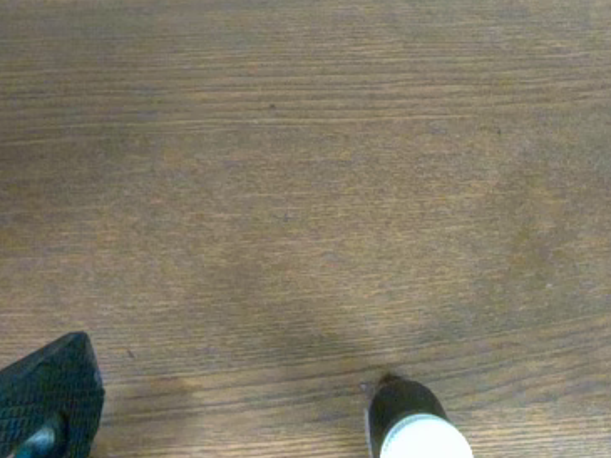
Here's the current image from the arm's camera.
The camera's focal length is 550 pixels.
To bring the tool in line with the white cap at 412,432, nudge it right.
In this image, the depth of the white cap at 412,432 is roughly 178 millimetres.
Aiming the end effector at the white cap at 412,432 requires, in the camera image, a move down.
